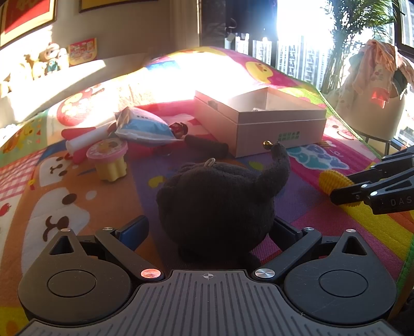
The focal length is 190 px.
Estimate how far from the lens the spot at x=198, y=16 is.
About 93.3 centimeters.
Is the black plush toy seen at x=220, y=201 more distant from the camera than 8 centimeters?
Yes.
Please tell me the depth of the spot at x=332, y=118 as seen from the camera.
About 44.1 centimeters.
Quick one: the spot at x=334, y=300 nearer the lens than the spot at x=263, y=48?
Yes.
So how much further back is the spot at x=360, y=128 than the spot at x=98, y=154, then?
About 65.7 centimeters.
Find the distance between the spot at x=51, y=91 and the camera.
About 101.2 centimeters.
